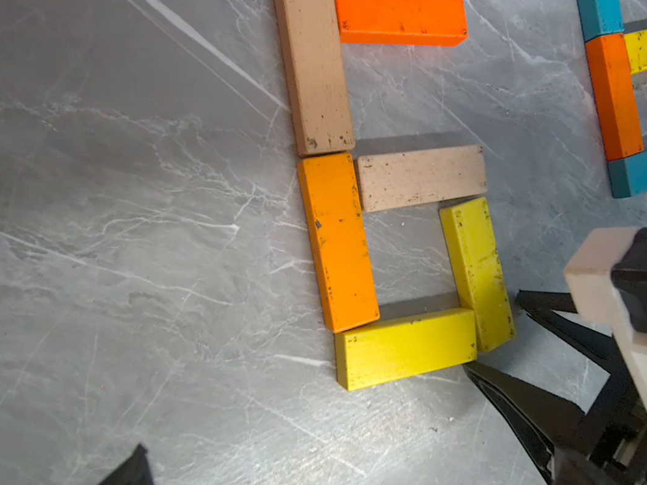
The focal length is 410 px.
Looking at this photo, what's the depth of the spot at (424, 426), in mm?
252 millimetres

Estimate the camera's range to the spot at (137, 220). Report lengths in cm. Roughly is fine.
20 centimetres

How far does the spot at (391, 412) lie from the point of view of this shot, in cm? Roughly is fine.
24 centimetres

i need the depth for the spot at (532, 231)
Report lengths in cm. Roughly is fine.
29 centimetres

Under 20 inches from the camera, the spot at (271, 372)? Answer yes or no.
Yes

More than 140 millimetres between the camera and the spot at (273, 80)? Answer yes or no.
Yes

